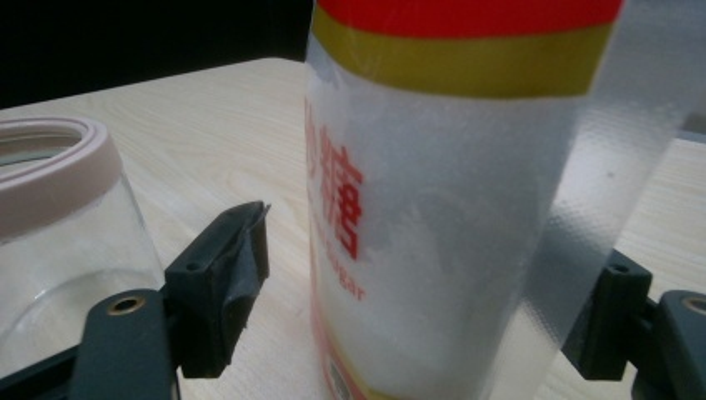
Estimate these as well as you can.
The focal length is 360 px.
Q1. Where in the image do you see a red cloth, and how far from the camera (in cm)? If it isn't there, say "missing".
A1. missing

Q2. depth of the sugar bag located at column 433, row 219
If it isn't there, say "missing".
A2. 5.6 centimeters

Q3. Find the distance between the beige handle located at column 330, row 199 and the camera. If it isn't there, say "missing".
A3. missing

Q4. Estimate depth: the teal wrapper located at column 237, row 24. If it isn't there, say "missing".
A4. missing

